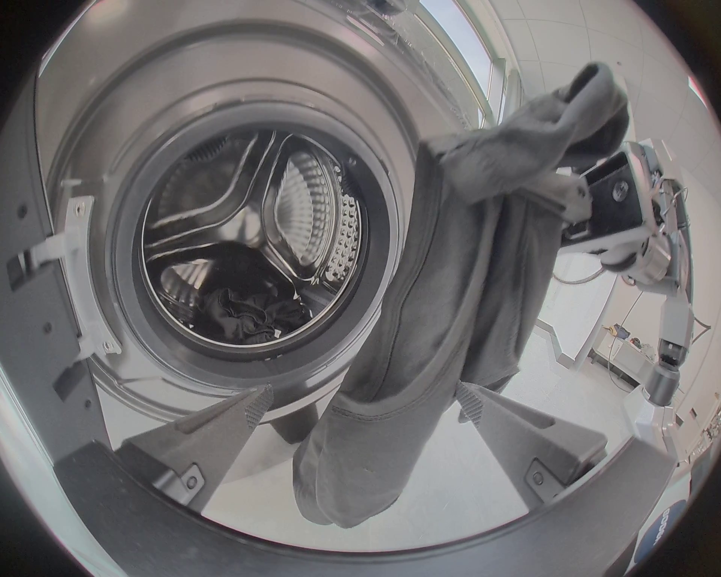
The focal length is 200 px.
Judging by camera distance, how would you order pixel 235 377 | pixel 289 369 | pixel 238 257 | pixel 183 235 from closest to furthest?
1. pixel 235 377
2. pixel 289 369
3. pixel 183 235
4. pixel 238 257

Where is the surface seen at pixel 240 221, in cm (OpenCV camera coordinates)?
(-25.2, -14.2, 36.3)

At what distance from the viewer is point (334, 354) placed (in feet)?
0.96

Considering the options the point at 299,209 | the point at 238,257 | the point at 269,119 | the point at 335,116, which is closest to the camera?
the point at 269,119

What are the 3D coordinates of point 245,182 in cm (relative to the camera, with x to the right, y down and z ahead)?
(-23.8, -22.1, 33.9)

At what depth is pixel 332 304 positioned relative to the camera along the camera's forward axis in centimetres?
35.8

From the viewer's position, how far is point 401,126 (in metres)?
0.19

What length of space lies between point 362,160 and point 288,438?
46.5 centimetres

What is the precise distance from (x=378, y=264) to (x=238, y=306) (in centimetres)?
25.6

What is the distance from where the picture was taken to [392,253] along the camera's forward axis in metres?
0.28

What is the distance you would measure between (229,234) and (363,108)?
35.8 centimetres

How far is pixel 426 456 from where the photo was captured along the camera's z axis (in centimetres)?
43.8

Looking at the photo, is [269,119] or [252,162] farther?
[252,162]

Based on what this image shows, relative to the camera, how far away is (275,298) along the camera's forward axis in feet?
1.38

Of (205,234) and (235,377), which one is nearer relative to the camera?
(235,377)

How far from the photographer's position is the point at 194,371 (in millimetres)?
157

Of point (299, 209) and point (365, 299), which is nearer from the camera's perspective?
point (365, 299)

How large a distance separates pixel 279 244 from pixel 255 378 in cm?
33.2

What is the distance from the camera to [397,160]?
0.701ft

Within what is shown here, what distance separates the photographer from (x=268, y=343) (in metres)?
0.29

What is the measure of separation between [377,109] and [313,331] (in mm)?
330

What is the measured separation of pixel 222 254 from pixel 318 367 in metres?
0.33

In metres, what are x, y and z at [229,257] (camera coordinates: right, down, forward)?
(-0.294, -0.070, 0.389)
